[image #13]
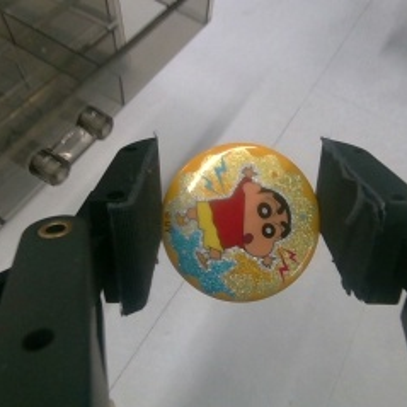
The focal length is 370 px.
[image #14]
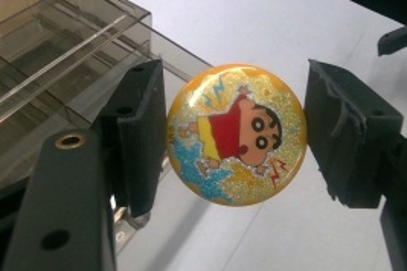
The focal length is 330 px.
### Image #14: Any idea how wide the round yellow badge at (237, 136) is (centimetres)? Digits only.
3.7

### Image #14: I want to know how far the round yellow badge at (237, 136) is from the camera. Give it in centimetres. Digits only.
8.8

